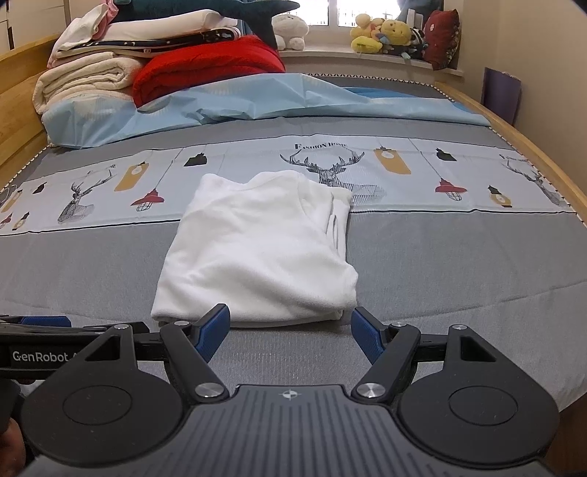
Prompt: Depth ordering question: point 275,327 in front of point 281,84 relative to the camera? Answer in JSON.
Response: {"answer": true}

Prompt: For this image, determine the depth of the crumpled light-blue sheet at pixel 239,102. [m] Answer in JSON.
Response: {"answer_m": 0.789}

